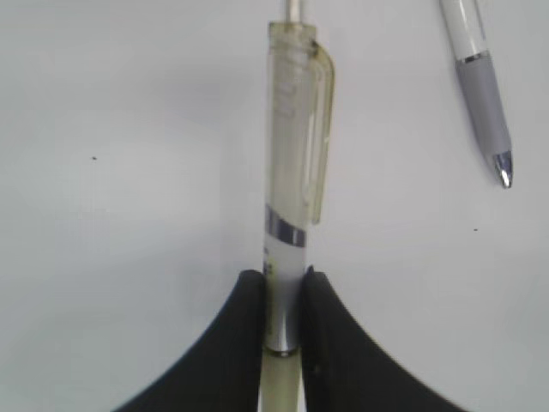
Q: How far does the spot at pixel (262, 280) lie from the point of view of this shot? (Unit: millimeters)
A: 111 mm
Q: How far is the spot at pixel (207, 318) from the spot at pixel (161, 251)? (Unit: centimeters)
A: 3.4 cm
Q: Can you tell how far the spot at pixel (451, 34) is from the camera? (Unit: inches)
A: 6.7 in
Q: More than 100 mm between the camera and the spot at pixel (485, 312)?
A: yes
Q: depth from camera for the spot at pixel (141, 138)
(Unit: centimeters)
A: 16.5 cm
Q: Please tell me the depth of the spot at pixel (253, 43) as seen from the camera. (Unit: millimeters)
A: 164 mm
